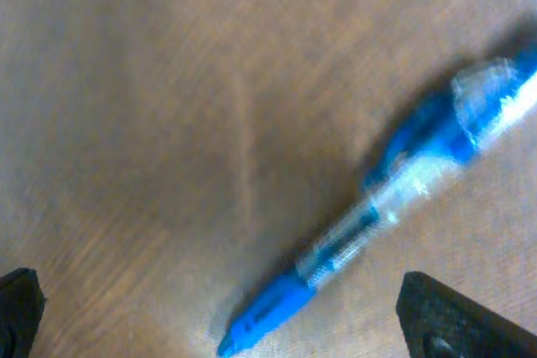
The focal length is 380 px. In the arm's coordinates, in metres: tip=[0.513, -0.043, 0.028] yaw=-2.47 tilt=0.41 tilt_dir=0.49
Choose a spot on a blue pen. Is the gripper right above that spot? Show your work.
Blue pen: pixel (459, 121)
Spot straight below the gripper: (261, 221)
Error right in the picture ~ 0.049 m
Error up in the picture ~ 0.042 m
Picture right, in the arm's axes = (cos(yaw), sin(yaw)) = (cos(-2.47), sin(-2.47)) = (-0.783, -0.622)
Picture up, in the arm's axes = (-sin(yaw), cos(yaw)) = (0.622, -0.783)
Move = error right * picture right + error up * picture up = 0.049 * (-0.783, -0.622) + 0.042 * (0.622, -0.783) = (-0.012, -0.063) m
Target = tip + move = (0.513, -0.043) + (-0.012, -0.063) = (0.501, -0.106) m
Length of the move = sqrt((-0.012)**2 + (-0.063)**2) = 0.064 m
Lined up (within 0.02 m)? 0.064 >= 0.02, so no
